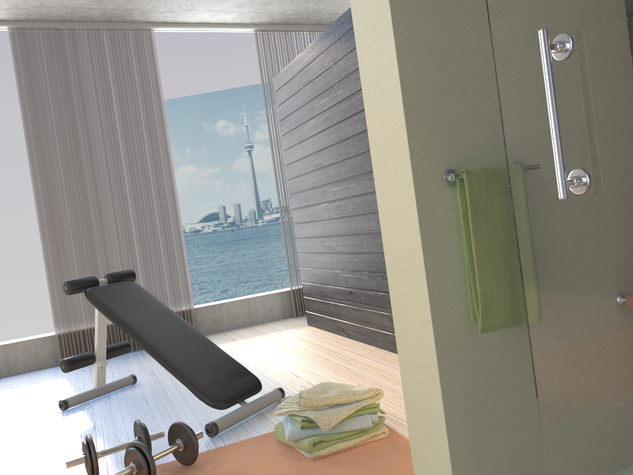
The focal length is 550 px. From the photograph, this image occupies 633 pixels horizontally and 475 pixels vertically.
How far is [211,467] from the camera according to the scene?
2.11m

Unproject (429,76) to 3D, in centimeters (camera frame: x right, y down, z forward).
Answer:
(30, -42, 144)

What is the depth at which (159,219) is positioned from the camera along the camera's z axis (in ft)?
15.6

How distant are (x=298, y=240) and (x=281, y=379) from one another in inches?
66.3

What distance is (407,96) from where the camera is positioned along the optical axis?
1.41 m

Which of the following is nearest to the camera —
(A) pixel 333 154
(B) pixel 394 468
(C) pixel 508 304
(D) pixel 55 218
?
(C) pixel 508 304

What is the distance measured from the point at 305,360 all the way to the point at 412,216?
2296mm

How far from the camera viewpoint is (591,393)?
1.02 meters

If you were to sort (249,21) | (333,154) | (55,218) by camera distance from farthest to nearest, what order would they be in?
1. (249,21)
2. (55,218)
3. (333,154)

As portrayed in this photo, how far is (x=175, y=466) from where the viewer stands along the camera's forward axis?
2169mm

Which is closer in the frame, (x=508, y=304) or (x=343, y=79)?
(x=508, y=304)

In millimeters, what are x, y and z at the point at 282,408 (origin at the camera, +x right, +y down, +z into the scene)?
(-141, 704, 2259)

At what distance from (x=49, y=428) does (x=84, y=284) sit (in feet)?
2.54

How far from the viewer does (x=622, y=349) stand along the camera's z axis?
949mm

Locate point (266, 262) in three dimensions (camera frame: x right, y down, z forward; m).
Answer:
(-3.14, 1.58, 34.60)

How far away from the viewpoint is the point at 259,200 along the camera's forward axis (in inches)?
1356

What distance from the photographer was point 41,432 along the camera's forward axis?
2832mm

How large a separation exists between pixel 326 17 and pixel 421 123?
4.14 metres

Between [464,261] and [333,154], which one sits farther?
[333,154]

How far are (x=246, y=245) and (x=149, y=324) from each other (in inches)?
1258

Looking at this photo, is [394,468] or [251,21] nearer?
[394,468]

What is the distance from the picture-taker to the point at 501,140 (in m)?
1.53

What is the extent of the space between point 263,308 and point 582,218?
171 inches
